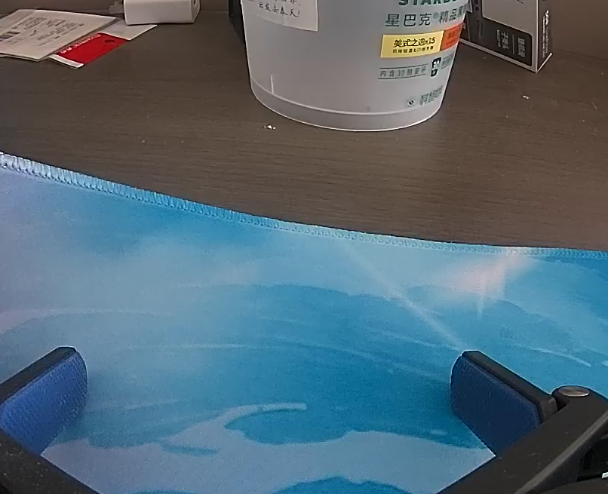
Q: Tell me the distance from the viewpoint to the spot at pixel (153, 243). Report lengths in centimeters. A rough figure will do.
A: 18 cm
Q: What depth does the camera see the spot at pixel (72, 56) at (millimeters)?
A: 336 mm
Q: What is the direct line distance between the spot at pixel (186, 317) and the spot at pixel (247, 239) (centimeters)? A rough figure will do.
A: 4 cm
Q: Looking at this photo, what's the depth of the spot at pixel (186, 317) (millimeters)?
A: 168 mm
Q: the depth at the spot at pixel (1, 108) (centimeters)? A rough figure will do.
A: 28 cm
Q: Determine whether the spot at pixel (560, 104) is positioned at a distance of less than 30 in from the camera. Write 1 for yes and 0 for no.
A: 1
